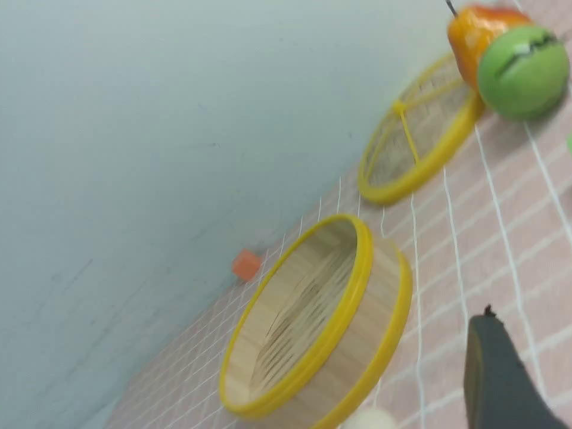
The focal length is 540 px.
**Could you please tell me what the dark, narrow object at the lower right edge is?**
A gripper finger

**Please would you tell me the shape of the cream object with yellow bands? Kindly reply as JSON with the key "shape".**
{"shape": "cylinder"}

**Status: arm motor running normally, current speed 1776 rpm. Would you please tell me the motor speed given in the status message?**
The motor speed is 1776 rpm.

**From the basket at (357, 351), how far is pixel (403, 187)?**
About 20.8cm.

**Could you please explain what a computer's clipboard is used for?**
A clipboard temporarily holds copied or cut data so that it can be pasted elsewhere.

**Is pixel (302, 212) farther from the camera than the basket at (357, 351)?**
Yes.

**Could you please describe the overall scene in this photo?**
The tilted view shows a pinkish surface with pale lines, next to a plain grey background. On it are a cream container with yellow bands, a round yellow-framed item, fruit- or vegetable-like objects and a small orange-red block. A dark gripper finger reaches in at the lower right.

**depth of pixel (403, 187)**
About 56.5cm.

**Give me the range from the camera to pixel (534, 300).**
About 35.0cm.

